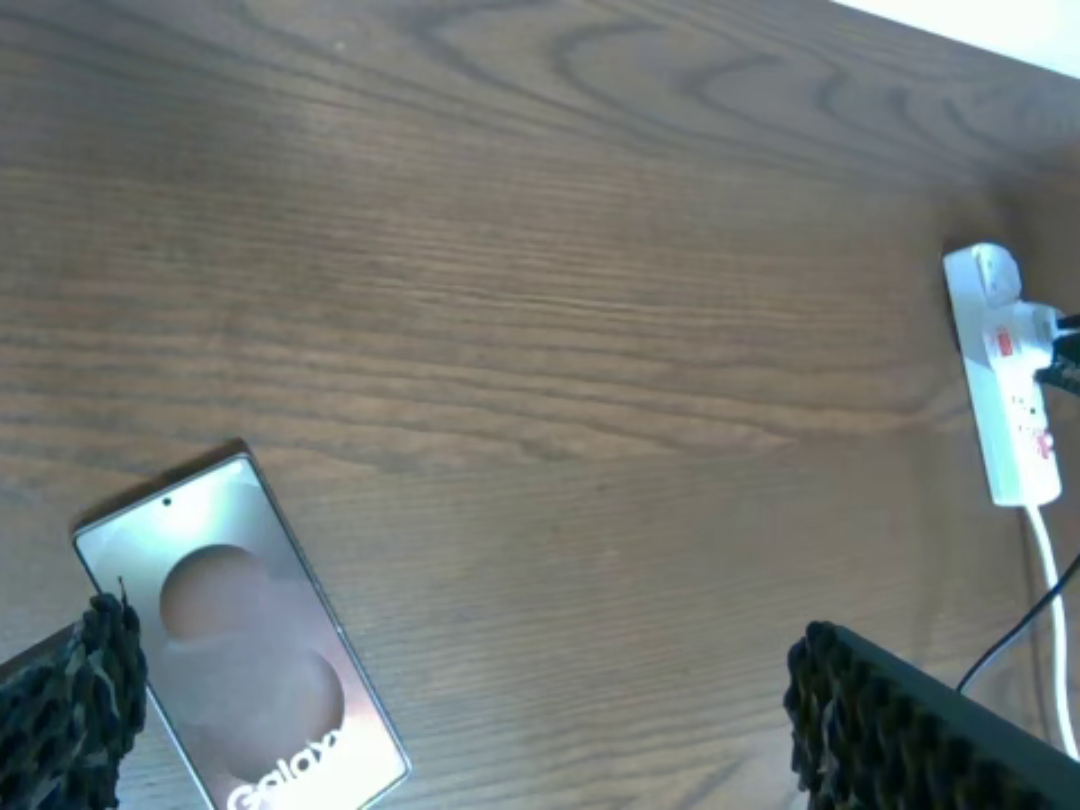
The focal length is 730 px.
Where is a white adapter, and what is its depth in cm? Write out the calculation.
Location: (1006, 327)
Edge pixels: (991, 243), (1043, 503)
Apparent span = √((1043 - 991)² + (503 - 243)²) = 265 px
True span ≈ 20.5 cm
Distance = focal length × true span / apparent span = 730 × 20.5 / 265 = 56.5 cm
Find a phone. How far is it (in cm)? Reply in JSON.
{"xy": [266, 705], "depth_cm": 30.8}
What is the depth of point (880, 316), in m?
0.543
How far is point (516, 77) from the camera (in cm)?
43.3
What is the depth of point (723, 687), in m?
0.424
